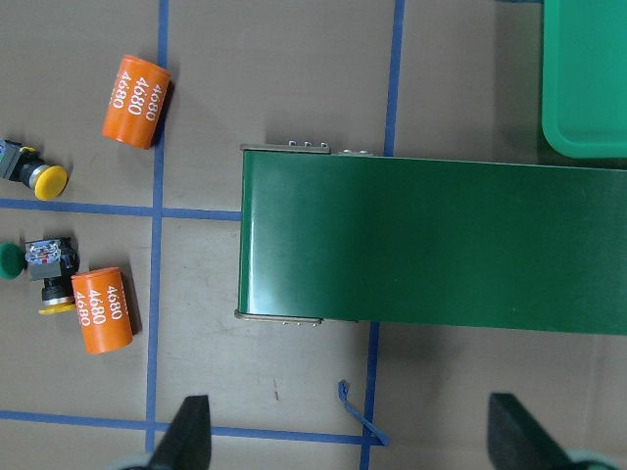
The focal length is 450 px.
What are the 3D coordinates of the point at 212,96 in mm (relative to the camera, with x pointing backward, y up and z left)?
(-471, 144, 110)

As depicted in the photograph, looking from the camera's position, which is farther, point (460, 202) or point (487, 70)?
point (487, 70)

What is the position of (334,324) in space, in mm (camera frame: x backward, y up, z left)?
(-488, -97, -18)

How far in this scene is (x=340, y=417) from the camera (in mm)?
497

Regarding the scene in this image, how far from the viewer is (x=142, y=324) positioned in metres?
0.49

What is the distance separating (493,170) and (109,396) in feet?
1.52

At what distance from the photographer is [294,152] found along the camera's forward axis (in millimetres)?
403

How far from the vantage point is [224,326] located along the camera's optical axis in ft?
1.61

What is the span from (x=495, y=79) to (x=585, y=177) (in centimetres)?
13.7

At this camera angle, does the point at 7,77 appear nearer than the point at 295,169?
No

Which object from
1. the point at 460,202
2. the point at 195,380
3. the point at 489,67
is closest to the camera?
the point at 460,202

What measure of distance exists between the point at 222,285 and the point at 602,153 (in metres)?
0.40

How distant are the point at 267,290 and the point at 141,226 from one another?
0.17 m

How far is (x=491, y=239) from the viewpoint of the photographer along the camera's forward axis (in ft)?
1.33

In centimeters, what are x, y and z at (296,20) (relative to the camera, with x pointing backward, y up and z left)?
(-46.2, 21.9, 2.2)

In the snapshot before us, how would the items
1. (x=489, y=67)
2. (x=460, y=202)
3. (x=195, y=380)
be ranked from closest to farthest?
(x=460, y=202) → (x=489, y=67) → (x=195, y=380)

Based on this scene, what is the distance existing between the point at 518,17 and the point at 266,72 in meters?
0.26

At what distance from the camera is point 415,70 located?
1.522 feet

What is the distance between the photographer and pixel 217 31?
0.47 meters

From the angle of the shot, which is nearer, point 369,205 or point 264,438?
point 369,205

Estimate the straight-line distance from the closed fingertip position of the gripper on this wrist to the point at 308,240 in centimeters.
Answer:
25.5

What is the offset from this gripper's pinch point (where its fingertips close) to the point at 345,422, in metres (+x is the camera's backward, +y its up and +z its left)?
(-0.337, -0.148, -0.019)

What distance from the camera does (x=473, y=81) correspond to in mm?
464

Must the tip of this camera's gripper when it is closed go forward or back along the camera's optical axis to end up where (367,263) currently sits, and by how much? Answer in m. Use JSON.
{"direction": "forward", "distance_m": 0.249}

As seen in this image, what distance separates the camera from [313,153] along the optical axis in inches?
15.85

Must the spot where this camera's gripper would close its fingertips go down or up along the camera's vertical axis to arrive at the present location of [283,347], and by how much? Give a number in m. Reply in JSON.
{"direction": "down", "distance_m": 0.064}

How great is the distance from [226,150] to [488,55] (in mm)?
286
